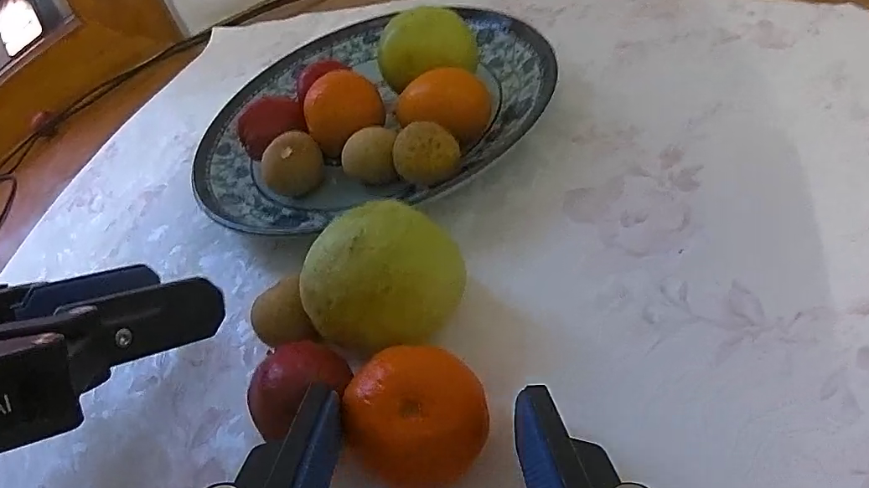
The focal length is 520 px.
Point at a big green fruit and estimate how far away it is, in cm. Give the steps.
Pixel: (381, 277)
Endpoints: (324, 336), (436, 225)
Size in pixels = sqrt((436 - 324)**2 + (336 - 225)**2) = 158 px
Actual size ~ 4.3 cm
Depth = focal length * actual size / size in pixels = 520 * 4.3 / 158 = 14.2 cm
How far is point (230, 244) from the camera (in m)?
0.213
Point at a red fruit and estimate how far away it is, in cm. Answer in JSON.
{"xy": [302, 364], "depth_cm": 13.2}
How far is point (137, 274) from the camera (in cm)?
16.8
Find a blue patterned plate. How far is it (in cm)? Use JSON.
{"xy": [516, 66], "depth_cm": 22.6}
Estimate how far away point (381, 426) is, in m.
0.111
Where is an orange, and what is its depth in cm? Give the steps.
Pixel: (414, 409)
Endpoints: (365, 365), (468, 468)
Size in pixels = sqrt((468 - 365)**2 + (468 - 365)**2) = 146 px
Actual size ~ 3.4 cm
Depth = focal length * actual size / size in pixels = 520 * 3.4 / 146 = 12.1 cm
